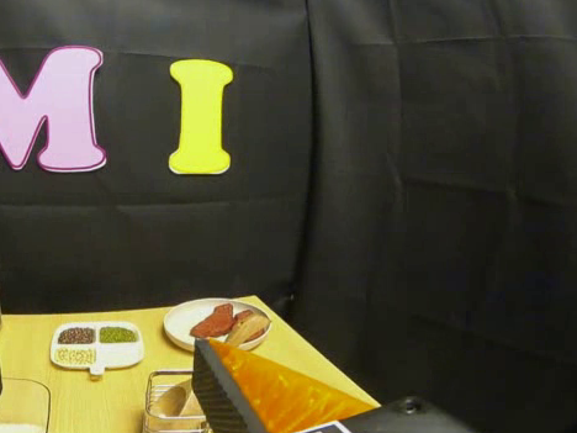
The camera depth at pixel (171, 249) is 937 mm.
The distance between the camera and pixel (268, 63) comes out to 1034 mm.
When pixel (273, 334) and pixel (380, 168) are compared by distance to the camera, the closer is pixel (273, 334).
The direct distance between pixel (245, 194) and pixel (348, 212) works out to 304 mm.
The distance between the camera and pixel (402, 214) comes out to 1034 mm.
Pixel (380, 168) lies at a distance from pixel (273, 334) of about 576 mm.
In camera coordinates, pixel (245, 194) has a depth of 1048 mm.
